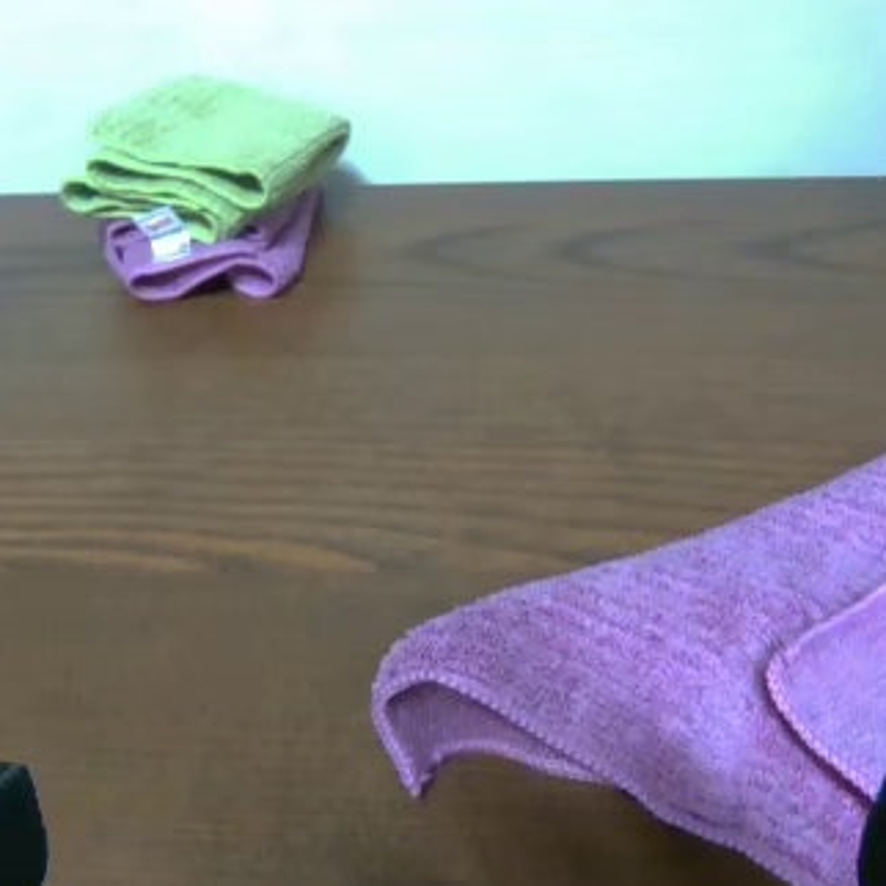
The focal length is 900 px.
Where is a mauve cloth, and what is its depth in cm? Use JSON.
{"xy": [257, 260], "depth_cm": 46.2}
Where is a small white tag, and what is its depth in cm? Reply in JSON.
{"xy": [171, 243], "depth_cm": 45.5}
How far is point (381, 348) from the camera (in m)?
0.438
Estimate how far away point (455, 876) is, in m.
0.238
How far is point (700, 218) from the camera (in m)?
0.538
